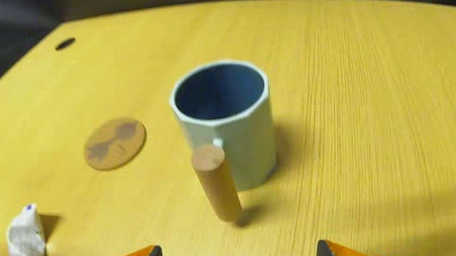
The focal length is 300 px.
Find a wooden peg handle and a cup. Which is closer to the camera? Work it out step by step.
Wooden peg handle: pixel (211, 168), depth ≈ 17.3 cm
Cup: pixel (220, 92), depth ≈ 27.3 cm
Compare the depths: 17.3 < 27.3
Closer to the camera: wooden peg handle
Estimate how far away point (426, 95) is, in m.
0.30
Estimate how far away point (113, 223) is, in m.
0.26
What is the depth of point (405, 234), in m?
0.20
